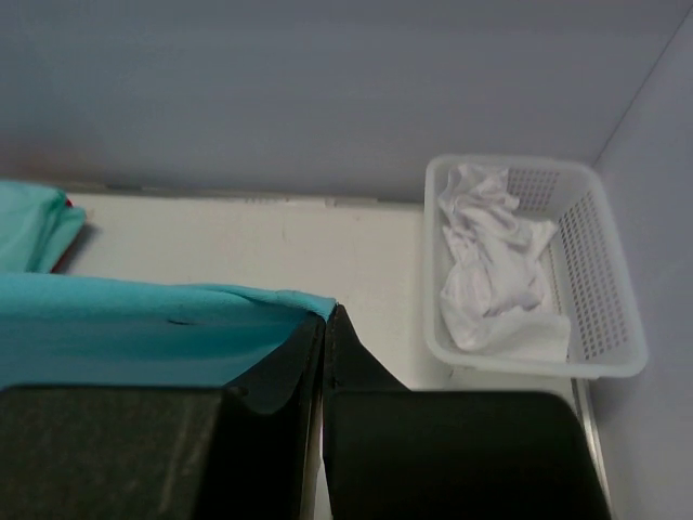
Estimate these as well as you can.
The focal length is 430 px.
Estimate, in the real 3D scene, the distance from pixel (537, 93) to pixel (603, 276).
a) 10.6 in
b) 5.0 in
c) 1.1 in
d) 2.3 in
a
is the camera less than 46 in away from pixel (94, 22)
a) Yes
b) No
a
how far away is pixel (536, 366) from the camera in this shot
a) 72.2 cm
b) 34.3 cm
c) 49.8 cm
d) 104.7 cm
c
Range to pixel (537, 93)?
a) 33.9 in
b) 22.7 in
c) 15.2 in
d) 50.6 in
b
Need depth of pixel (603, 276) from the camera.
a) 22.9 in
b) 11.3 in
a
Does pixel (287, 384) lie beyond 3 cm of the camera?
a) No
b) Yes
b
